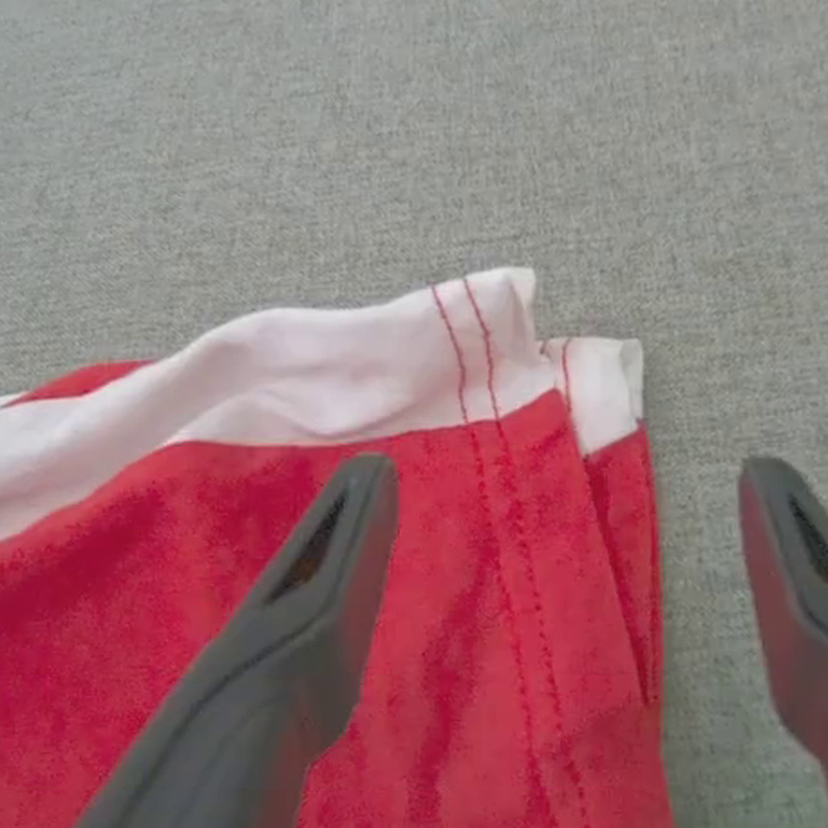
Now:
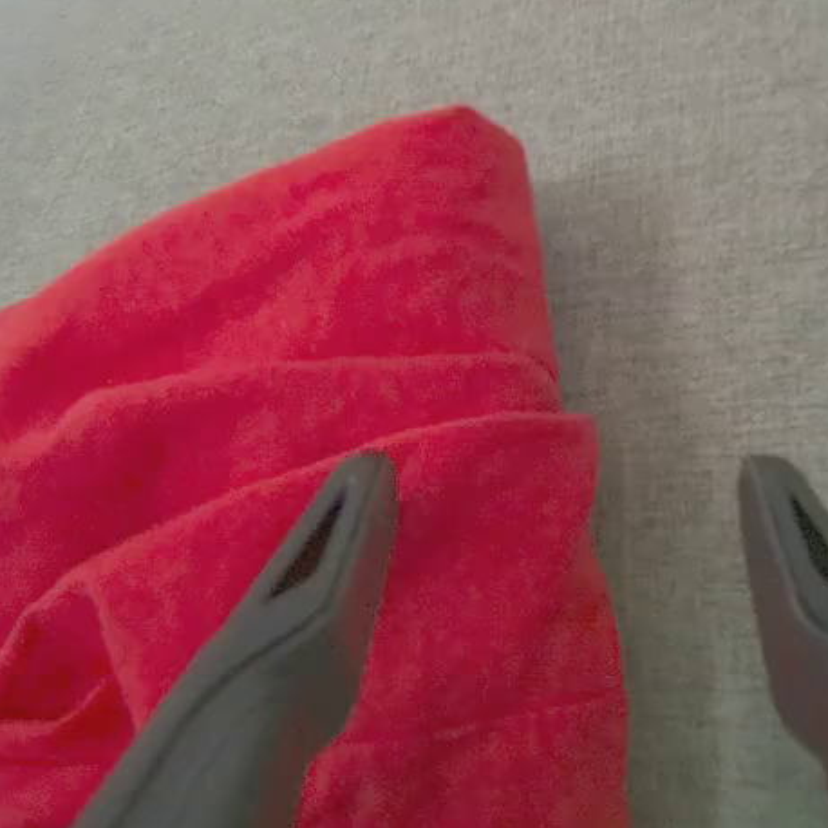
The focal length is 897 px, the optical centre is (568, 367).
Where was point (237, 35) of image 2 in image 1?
out of view
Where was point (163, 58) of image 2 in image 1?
out of view
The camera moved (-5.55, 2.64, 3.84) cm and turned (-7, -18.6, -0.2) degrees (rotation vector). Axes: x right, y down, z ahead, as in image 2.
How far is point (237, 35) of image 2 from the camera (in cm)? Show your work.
In image 1: out of view, so can't triangulate
Depth by eye ≈ 24.8 cm
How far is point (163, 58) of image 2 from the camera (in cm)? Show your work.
In image 1: out of view, so can't triangulate
Depth by eye ≈ 26.1 cm
